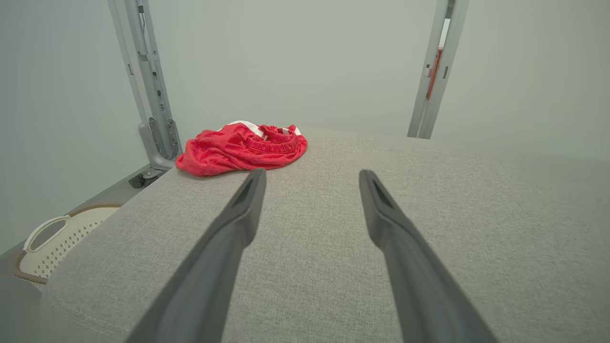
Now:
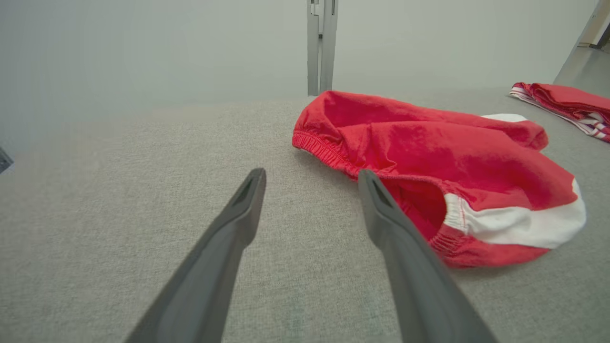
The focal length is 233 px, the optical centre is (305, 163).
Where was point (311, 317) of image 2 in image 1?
hidden
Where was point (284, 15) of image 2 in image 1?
[401, 75]
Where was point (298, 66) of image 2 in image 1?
[403, 115]
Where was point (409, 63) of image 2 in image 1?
[513, 128]
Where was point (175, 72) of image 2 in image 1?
[306, 105]
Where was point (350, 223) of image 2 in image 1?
[449, 215]
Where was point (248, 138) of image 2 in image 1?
[372, 153]
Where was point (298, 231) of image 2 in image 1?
[410, 210]
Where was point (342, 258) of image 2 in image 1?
[441, 231]
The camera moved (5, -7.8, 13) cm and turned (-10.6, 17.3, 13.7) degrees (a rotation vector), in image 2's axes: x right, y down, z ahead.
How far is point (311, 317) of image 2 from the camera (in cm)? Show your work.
In image 1: hidden, so can't triangulate
Depth by eye ≈ 15.2 cm
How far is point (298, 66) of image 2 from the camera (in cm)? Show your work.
In image 1: (403, 115)
Lens distortion: small
Without the rotation = (403, 115) rotated by (10.6, -17.3, -13.7) degrees = (313, 59)
Parallax in x = 313 - 298 = 15 px
Pixels from centre = 313 - 305 = 8 px
Depth = (focal length × move right - pixels from centre × move ahead) / parallax = (233 × 5 - 8 × 13) / 15 = (1165 - 104) / 15 = 1061 / 15 = 70.7 cm
